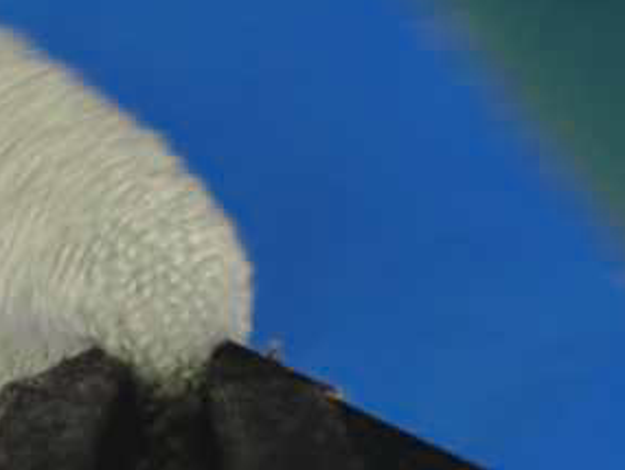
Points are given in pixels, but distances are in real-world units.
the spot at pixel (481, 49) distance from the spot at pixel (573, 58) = 0.04 m
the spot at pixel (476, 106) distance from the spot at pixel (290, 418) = 0.40 m
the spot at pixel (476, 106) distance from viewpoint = 0.51 m
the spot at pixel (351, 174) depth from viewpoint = 0.49 m
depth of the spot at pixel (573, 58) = 0.48 m
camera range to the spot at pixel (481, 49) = 0.50 m
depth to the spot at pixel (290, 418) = 0.12 m
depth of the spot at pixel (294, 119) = 0.49 m
